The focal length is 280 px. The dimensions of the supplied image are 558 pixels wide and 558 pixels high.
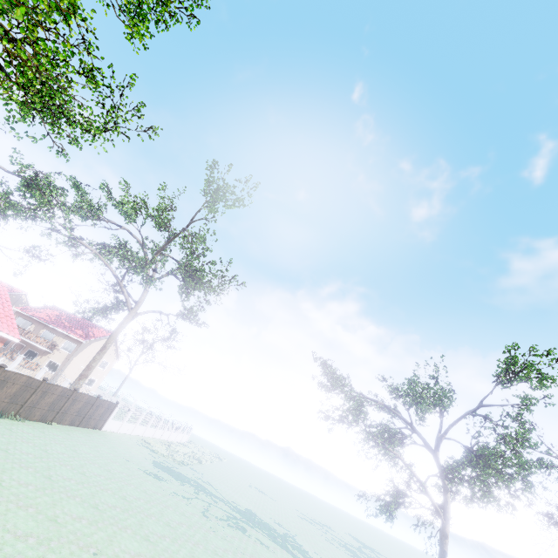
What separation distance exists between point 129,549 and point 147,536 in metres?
1.71

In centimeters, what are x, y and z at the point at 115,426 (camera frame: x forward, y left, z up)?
(2766, 1620, -1465)

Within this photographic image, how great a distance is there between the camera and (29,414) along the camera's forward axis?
18.0m

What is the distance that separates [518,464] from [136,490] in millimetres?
21091

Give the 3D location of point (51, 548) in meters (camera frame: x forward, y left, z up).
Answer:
(7.90, 6.43, -7.64)

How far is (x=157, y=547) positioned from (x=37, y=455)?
7.81 m

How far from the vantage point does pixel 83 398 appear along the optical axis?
2214 centimetres

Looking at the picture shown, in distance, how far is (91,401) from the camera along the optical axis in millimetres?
23094

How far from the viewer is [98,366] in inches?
1768

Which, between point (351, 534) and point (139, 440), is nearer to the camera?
point (139, 440)

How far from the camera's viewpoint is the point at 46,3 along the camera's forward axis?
10.3 meters

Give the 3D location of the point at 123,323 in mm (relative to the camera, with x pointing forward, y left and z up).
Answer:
(36281, 20238, -5726)

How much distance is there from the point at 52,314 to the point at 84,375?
18312mm

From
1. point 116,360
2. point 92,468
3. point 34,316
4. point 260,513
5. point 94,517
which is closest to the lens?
point 94,517

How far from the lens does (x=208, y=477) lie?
29672 millimetres

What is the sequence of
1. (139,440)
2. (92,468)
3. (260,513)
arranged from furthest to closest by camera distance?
(139,440)
(260,513)
(92,468)

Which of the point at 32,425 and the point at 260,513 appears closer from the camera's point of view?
the point at 32,425

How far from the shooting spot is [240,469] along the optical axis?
167 ft

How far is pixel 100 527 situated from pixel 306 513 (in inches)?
1470

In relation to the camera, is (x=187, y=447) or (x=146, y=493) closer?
(x=146, y=493)

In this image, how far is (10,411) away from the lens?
54.9 ft

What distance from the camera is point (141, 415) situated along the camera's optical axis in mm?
31859

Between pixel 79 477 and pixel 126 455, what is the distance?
9.31 metres
